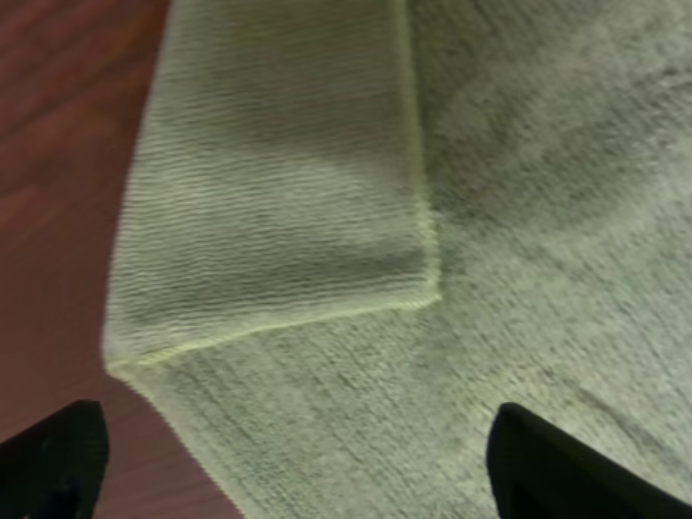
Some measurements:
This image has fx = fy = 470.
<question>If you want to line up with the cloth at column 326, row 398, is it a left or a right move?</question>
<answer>Looks like right.</answer>
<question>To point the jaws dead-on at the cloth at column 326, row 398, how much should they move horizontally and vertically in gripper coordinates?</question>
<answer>It's 1 cm right and 5 cm down.</answer>
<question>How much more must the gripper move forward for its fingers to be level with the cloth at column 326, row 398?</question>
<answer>About 7 cm, forward only.</answer>
